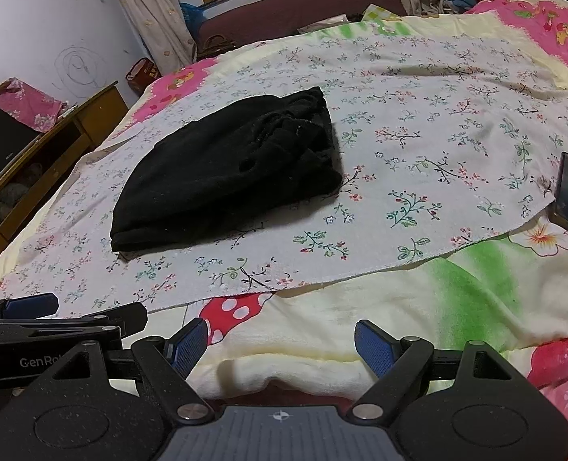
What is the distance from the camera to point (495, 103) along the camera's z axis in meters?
0.316

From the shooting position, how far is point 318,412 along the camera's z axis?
0.053m

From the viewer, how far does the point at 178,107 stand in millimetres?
749

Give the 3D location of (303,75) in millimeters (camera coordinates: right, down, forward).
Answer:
(43, -338, 590)

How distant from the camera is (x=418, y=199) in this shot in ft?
0.759

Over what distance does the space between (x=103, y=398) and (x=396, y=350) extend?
0.089 m

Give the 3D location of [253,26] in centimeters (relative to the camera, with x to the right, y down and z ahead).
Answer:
(-22.9, -156.7, 189.0)

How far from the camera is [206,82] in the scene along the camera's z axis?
0.811 m

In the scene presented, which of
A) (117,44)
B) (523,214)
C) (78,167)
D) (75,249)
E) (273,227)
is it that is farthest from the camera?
(117,44)

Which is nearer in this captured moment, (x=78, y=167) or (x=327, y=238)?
(x=327, y=238)

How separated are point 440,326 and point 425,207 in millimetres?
105

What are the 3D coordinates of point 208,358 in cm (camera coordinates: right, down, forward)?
(-4.8, 8.1, 17.4)

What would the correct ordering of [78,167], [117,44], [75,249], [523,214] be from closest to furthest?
1. [523,214]
2. [75,249]
3. [78,167]
4. [117,44]

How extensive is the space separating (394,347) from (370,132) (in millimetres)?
303

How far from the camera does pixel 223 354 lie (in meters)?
0.172

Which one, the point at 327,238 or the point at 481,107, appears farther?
the point at 481,107

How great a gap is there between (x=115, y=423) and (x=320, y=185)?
263mm

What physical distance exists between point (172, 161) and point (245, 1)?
231.9 cm

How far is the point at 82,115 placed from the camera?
1.117 metres

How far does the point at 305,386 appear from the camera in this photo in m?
0.140

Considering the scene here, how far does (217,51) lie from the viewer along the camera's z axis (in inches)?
72.75

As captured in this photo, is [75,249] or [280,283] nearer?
[280,283]

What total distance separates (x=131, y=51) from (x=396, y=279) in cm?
283.3
